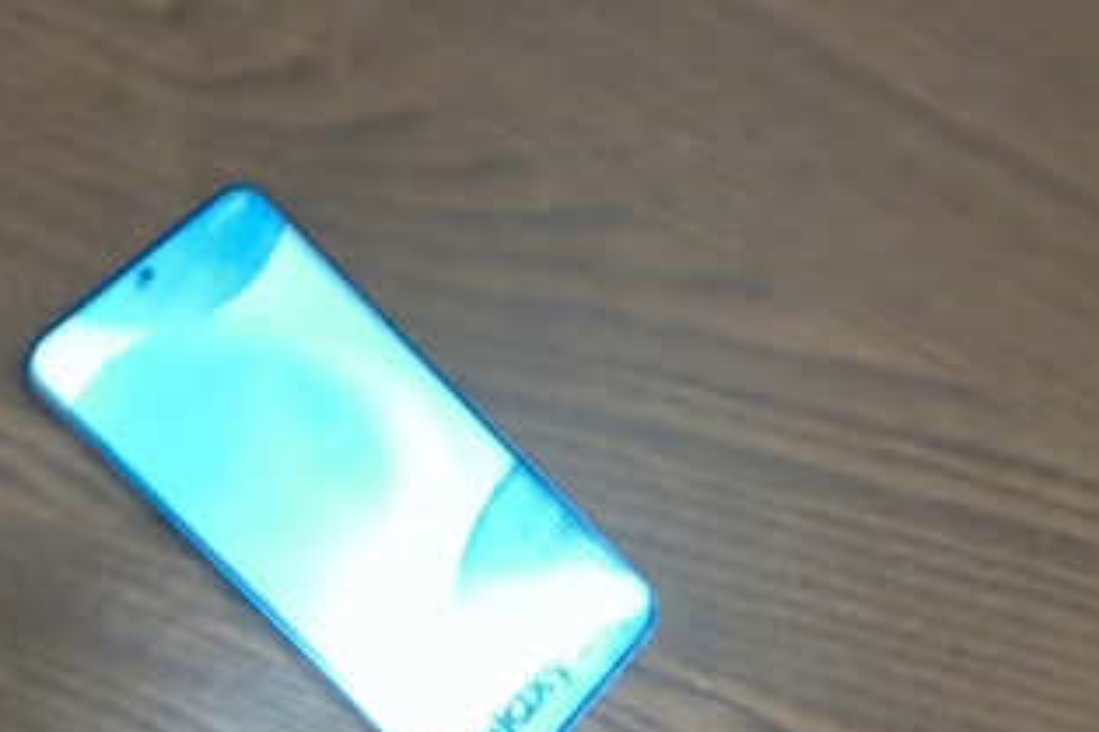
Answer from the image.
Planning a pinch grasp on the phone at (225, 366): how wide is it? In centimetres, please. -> 7.2
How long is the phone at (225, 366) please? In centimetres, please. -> 15.7
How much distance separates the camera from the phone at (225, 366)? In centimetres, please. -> 27.6
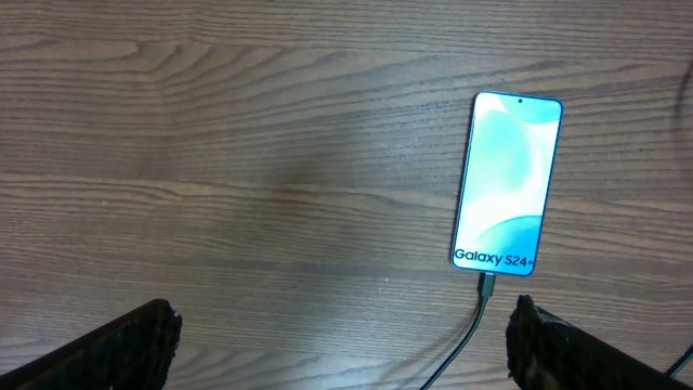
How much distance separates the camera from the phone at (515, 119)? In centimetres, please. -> 30.2
